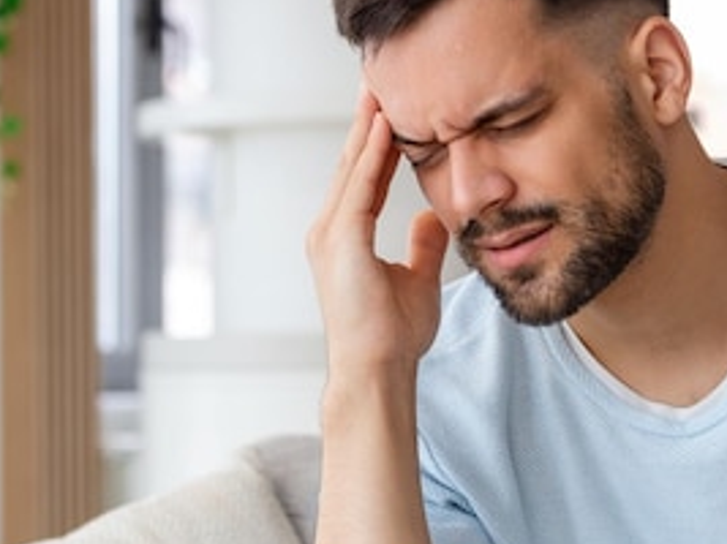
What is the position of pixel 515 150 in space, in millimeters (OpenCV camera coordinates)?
(105, -84, 1737)

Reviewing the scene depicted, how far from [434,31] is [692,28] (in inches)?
227

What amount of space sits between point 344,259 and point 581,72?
0.81ft

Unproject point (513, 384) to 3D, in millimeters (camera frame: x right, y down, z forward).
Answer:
(111, 84, 1872)

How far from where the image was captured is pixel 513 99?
1.73 meters

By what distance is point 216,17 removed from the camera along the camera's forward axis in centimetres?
414

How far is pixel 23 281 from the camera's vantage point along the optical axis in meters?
4.67

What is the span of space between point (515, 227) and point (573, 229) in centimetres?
4

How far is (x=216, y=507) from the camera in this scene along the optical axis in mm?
2139

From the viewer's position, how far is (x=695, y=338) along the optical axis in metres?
1.82

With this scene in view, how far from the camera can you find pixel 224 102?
3996 millimetres

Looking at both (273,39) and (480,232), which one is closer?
(480,232)

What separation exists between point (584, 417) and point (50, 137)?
2.96m

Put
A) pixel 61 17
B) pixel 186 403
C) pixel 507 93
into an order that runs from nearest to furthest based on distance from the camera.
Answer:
pixel 507 93, pixel 186 403, pixel 61 17

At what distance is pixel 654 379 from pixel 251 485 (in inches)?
19.6

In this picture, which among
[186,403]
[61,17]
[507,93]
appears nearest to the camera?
[507,93]

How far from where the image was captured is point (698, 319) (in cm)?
181

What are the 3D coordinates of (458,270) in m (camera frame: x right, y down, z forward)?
(0.16, 0.00, 4.29)

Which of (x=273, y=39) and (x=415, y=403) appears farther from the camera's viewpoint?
(x=273, y=39)

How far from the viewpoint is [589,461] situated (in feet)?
6.03

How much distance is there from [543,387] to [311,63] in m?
2.22

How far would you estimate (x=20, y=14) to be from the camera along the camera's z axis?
460 cm
